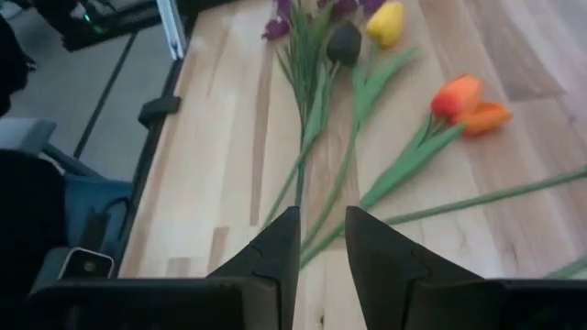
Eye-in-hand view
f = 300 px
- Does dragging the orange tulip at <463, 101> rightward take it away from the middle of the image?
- yes
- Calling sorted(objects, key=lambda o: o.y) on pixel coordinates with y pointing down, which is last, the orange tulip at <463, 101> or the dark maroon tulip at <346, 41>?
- the orange tulip
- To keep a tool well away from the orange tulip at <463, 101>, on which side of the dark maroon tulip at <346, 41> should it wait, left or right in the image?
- left
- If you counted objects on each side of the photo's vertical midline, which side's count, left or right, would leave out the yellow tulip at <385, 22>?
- left
